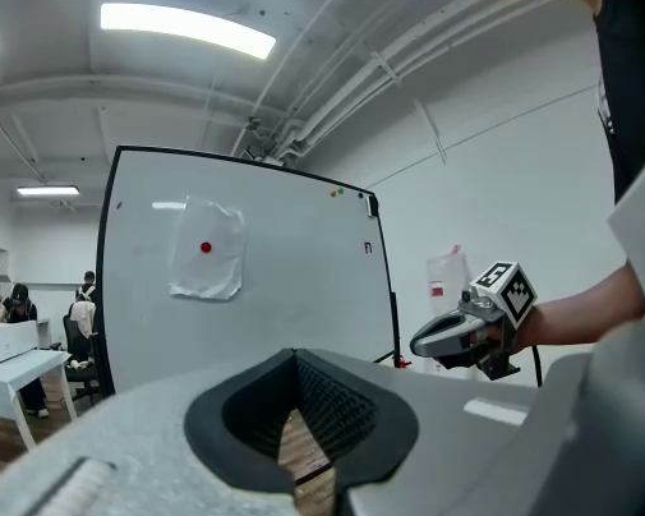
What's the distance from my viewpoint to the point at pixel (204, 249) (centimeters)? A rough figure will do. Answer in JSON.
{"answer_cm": 50}
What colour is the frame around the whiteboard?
Black
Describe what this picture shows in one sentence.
A wide-angle view of an indoor workspace shows a large whiteboard with a crumpled sheet pinned to it, an arm on the right holding a device with a patterned marker cube, and people in the background on the left.
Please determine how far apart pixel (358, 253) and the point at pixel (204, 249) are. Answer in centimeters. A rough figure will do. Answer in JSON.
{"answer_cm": 66}
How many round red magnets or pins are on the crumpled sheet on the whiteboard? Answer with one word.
One
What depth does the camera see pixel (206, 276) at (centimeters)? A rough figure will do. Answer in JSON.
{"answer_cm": 49}
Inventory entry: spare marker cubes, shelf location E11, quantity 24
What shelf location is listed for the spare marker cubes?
E11
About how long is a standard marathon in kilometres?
About 42 kilometres
